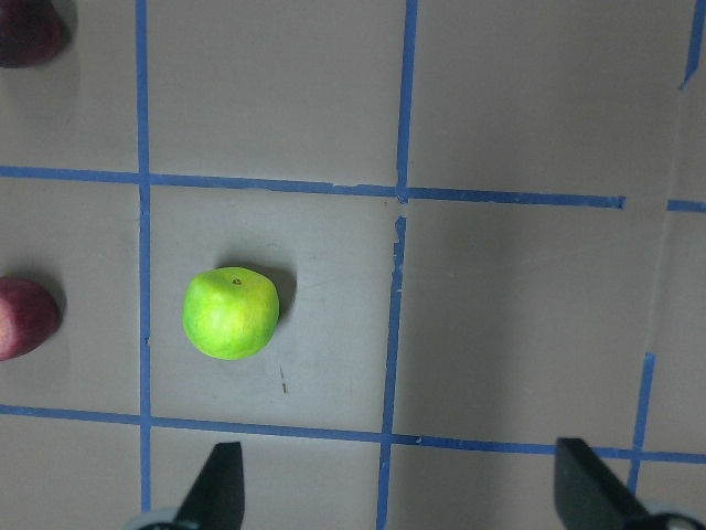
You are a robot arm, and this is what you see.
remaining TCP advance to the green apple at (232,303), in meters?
Something like 0.253 meters.
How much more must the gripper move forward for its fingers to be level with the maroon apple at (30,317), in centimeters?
Around 29.1 centimeters to go.
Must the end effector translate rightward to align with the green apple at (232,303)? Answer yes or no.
No
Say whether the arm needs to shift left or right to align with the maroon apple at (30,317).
From what I can see, left.
